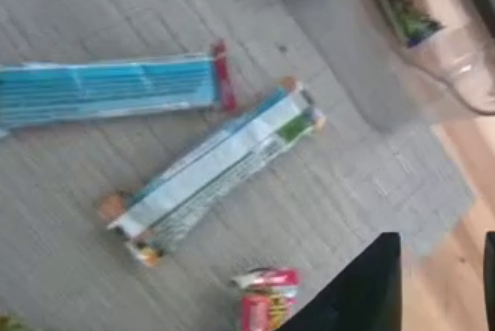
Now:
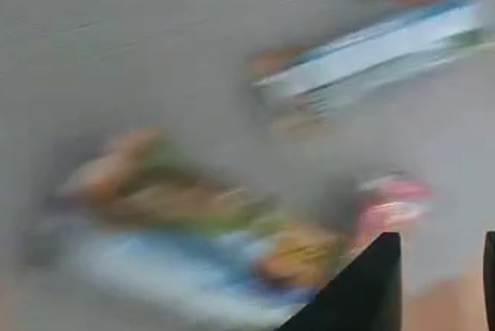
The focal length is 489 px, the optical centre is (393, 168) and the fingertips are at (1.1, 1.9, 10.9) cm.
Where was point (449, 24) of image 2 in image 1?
[275, 118]
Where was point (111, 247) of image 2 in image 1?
out of view
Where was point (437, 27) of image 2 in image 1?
[265, 124]
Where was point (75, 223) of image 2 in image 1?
out of view
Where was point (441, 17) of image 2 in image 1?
[266, 114]
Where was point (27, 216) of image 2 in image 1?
out of view
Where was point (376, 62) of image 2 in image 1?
[216, 173]
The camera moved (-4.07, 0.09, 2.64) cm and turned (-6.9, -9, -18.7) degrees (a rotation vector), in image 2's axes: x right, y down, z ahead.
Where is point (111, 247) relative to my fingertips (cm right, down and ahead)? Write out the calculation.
Match in image 1: out of view, so can't triangulate
Depth ≈ 22.8 cm
Right of the camera ≈ -13.3 cm
Down from the camera ≈ 3.7 cm
From the fingertips = (right, down, depth) − fingertips = (-13.3, 3.7, 22.8) − (1.1, 1.9, 10.9) = (-14.4, 1.8, 11.9) cm
Between the fingers? no
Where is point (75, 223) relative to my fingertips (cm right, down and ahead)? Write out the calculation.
Match in image 1: out of view, so can't triangulate
Depth ≈ 22.7 cm
Right of the camera = (x − centre x) × depth / focal length = (75 − 393) × 22.7 / 489 = -14.8 cm
Down from the camera = (y − centre y) × depth / focal length = (223 − 168) × 22.7 / 489 = 2.6 cm
From the fingertips = (right, down, depth) − fingertips = (-14.8, 2.6, 22.7) − (1.1, 1.9, 10.9) = (-15.9, 0.7, 11.8) cm
Between the fingers? no
